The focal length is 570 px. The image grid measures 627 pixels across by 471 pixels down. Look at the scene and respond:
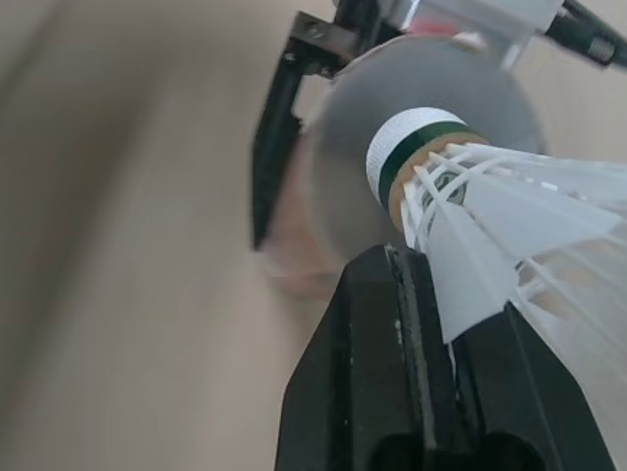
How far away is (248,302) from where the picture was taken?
0.855ft

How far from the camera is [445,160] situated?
0.324 ft

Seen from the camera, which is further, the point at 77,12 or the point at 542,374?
the point at 77,12

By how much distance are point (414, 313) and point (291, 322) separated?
196 millimetres

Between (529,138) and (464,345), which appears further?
(529,138)

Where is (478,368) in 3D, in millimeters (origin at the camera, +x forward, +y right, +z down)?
(62, 18, 15)

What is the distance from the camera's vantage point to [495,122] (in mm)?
137

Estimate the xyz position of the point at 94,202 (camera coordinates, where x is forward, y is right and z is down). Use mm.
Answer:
(261, -97, -15)

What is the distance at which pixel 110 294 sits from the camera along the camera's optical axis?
0.24 m

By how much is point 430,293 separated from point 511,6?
0.365 ft

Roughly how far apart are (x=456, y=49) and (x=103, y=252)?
0.592 feet

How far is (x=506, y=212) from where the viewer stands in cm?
8.4

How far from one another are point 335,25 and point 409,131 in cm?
10.6

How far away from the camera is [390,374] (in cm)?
6.1

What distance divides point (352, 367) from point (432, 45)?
92mm

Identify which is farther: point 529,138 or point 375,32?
point 375,32

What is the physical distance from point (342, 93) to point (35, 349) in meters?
0.17

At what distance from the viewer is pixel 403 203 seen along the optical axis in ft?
0.34

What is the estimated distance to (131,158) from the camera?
10.87 inches

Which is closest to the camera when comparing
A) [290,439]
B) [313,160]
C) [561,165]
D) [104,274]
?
[290,439]

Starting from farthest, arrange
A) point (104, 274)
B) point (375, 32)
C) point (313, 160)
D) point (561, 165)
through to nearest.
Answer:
point (104, 274)
point (375, 32)
point (313, 160)
point (561, 165)

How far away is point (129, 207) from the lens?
10.42 inches

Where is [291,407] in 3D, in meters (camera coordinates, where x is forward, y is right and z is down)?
(0.064, -0.002, 0.019)
